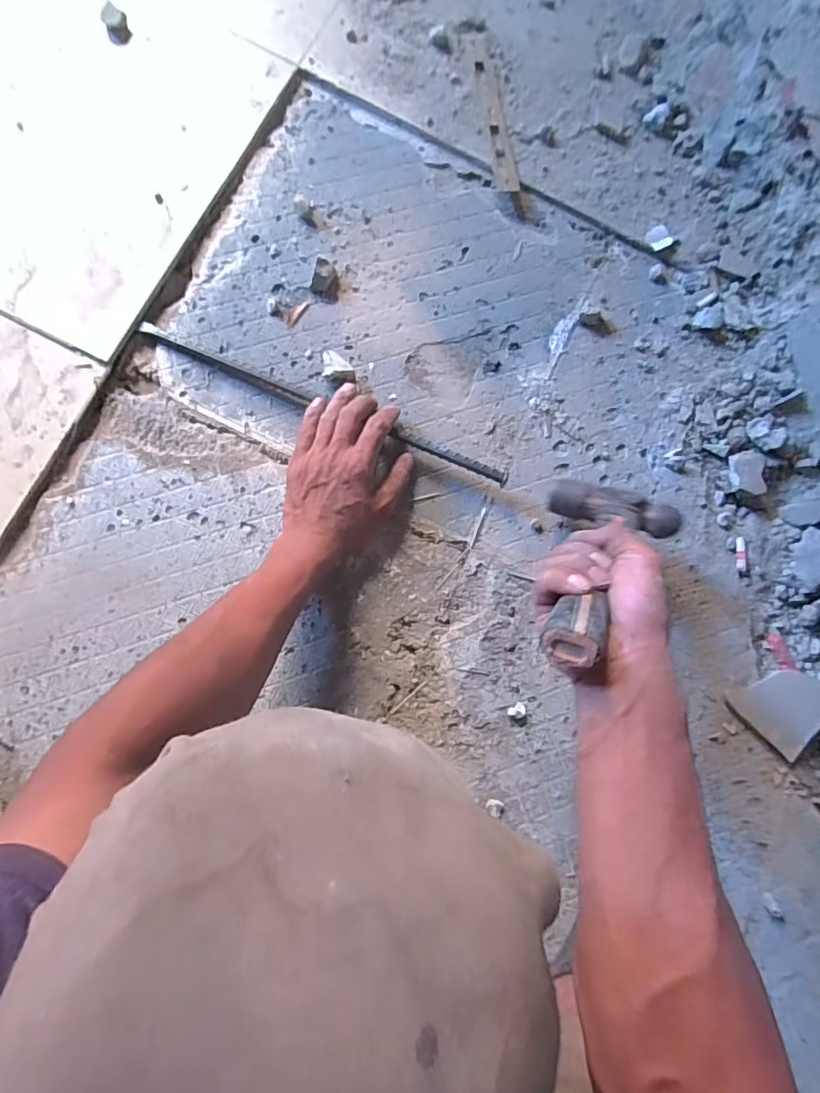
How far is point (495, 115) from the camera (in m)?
0.60
